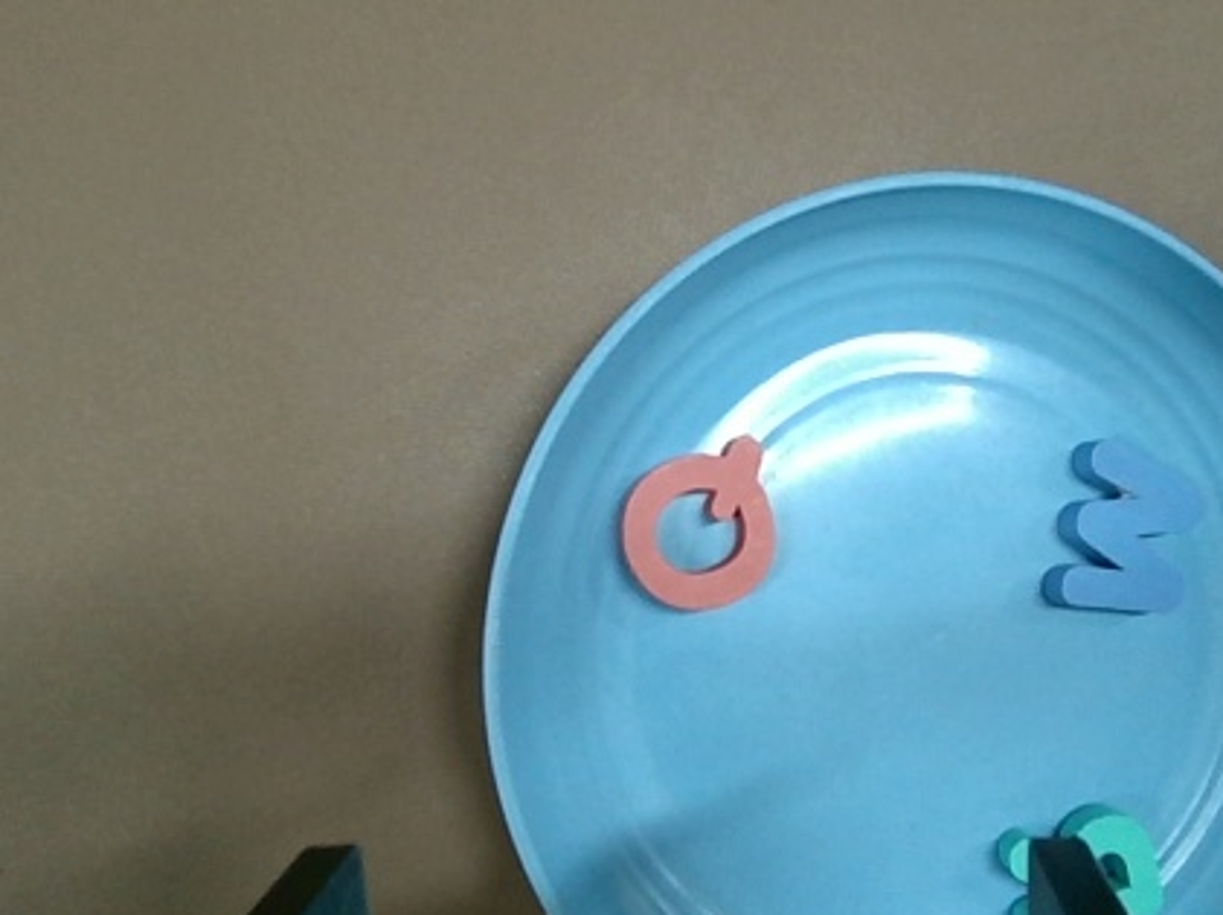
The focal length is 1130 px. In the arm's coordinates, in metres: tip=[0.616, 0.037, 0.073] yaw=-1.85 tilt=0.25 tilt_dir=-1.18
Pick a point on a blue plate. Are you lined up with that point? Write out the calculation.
Blue plate: pixel (762, 791)
Going straight down, the gripper lands at: (650, 747)
Gap right in the picture ≈ 0.024 m
Gap up in the picture ≈ -0.012 m
Picture right, in the arm's axes = (cos(yaw), sin(yaw)) = (cos(-1.85), sin(-1.85)) = (-0.276, -0.961)
Picture up, in the arm's axes = (-sin(yaw), cos(yaw)) = (0.961, -0.276)
Move = gap right * picture right + gap up * picture up = 0.024 * (-0.276, -0.961) + (-0.012) * (0.961, -0.276) = (-0.018, -0.020) m
Target = tip + move = (0.616, 0.037) + (-0.018, -0.020) = (0.598, 0.017) m
Length of the move = sqrt((-0.018)^2 + (-0.020)^2) = 0.027 m
Lined up (within 0.02 m)? 0.027 >= 0.02, so no
